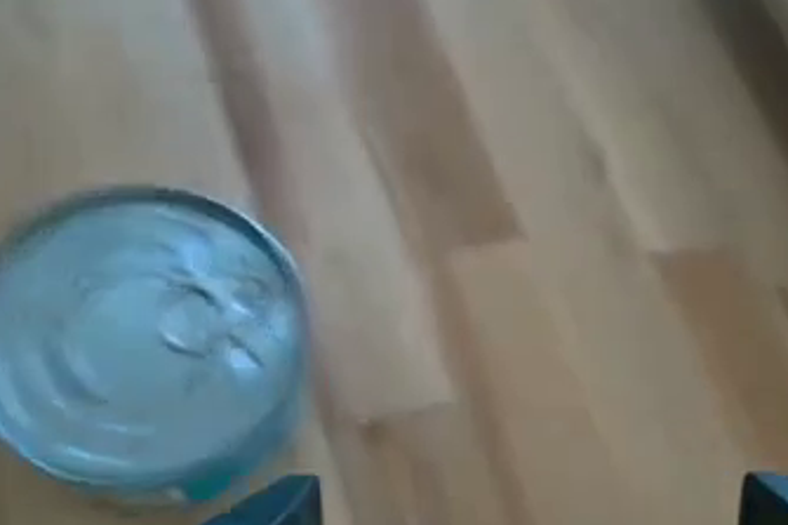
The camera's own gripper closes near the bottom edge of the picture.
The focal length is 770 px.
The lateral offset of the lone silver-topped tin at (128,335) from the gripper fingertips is 4.0 in to the left.
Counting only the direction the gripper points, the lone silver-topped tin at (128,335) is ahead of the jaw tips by 3.8 in.
